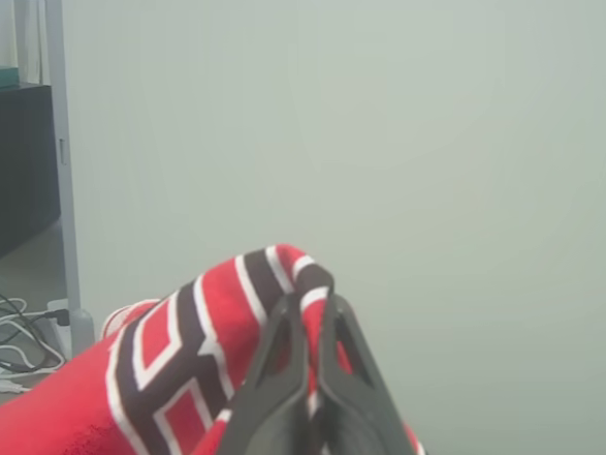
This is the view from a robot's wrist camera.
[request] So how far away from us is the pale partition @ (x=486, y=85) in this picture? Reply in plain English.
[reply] The pale partition @ (x=486, y=85) lies at roughly 19.5 inches from the camera.
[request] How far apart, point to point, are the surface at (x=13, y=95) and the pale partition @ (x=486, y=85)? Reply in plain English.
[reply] The estimated distance from the pale partition @ (x=486, y=85) to the surface at (x=13, y=95) is 58.2 inches.
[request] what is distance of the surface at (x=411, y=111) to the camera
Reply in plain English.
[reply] The surface at (x=411, y=111) sits 20.9 inches from the camera.
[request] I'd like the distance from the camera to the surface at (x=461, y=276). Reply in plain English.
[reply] The photo places the surface at (x=461, y=276) at a depth of 21.8 inches.
